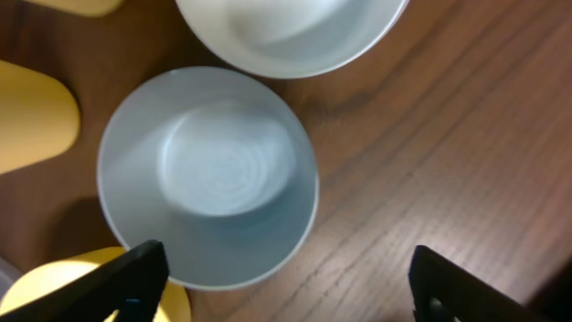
The camera is separated from the point at (539, 211) by 18.7 centimeters.
The camera is separated from the point at (45, 21) by 19.5 centimeters.
The camera is separated from the point at (518, 290) by 19.5 centimeters.
